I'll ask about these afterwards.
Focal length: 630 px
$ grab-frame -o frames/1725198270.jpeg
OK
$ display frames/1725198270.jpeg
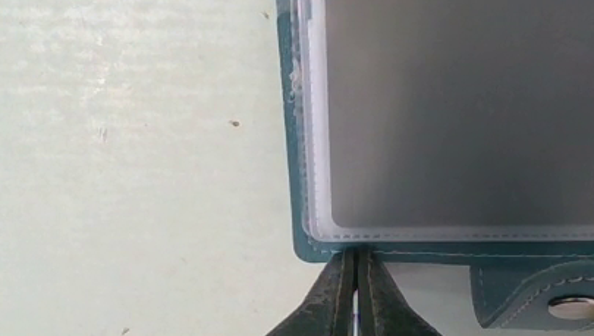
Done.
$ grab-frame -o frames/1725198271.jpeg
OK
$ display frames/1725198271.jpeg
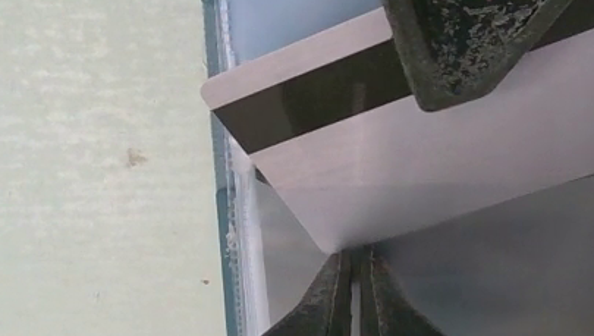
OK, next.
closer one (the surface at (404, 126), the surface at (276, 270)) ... the surface at (404, 126)
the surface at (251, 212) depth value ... 15.6 cm
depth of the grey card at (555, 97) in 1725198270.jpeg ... 11.4 cm
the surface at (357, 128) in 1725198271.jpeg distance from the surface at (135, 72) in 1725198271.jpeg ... 5.1 cm
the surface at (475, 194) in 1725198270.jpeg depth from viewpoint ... 12.6 cm
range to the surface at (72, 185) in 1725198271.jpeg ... 15.6 cm
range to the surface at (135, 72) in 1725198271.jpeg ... 14.5 cm
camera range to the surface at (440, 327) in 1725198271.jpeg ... 16.6 cm
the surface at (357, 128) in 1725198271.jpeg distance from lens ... 13.2 cm
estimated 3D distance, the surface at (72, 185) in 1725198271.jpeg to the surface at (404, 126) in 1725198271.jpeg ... 8.1 cm
